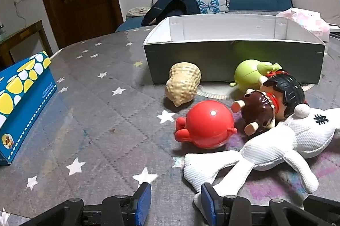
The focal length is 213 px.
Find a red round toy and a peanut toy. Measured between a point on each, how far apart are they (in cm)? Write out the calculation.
Red round toy: pixel (209, 124), depth ≈ 19.4 cm
Peanut toy: pixel (182, 83), depth ≈ 26.7 cm
Gap across the image ≈ 6.2 cm
Depth gap = 26.7 − 19.4 = 7.3 cm
Distance = √(gap across the image² + depth gap²) = √(6.2² + 7.3²) = 9.6 cm
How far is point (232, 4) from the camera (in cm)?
164.7
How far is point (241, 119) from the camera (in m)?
0.252
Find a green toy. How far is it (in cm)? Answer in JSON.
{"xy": [249, 73], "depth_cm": 25.1}
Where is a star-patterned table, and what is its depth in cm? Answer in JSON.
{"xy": [95, 124], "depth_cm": 28.8}
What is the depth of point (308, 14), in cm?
41.2
